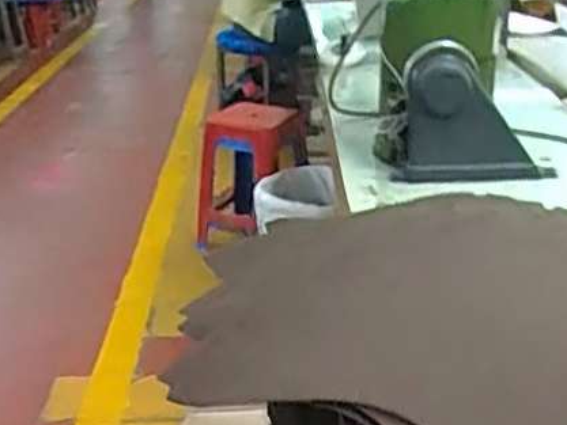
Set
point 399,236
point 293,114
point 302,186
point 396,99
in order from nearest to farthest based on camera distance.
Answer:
1. point 399,236
2. point 396,99
3. point 302,186
4. point 293,114

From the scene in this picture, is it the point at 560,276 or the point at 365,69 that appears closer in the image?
the point at 560,276

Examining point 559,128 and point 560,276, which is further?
point 559,128

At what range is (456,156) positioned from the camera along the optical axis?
50.48 inches

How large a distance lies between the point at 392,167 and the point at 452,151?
3.91 inches

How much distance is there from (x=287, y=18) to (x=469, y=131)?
4.783 feet

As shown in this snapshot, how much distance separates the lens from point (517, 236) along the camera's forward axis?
525mm

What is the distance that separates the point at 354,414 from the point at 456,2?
1002 millimetres

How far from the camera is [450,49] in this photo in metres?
1.215

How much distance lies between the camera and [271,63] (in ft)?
8.913

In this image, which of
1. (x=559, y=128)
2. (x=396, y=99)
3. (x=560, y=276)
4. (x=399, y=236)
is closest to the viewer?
(x=560, y=276)

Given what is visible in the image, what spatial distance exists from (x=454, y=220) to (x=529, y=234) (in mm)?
55

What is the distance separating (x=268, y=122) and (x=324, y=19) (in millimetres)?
389

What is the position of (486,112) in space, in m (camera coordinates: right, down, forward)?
(0.313, -0.155, 1.245)

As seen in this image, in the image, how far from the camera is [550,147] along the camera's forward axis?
137.1 centimetres

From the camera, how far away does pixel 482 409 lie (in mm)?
420

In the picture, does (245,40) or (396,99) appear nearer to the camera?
(396,99)

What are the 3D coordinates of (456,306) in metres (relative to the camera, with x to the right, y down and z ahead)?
(0.101, 0.055, 0.469)

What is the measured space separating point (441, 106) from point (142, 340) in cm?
108.4

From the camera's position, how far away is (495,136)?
1.248m

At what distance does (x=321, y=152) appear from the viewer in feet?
8.880

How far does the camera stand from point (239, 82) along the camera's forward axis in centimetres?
278.1

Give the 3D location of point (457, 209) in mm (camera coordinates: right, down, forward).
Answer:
(124, -2, 574)
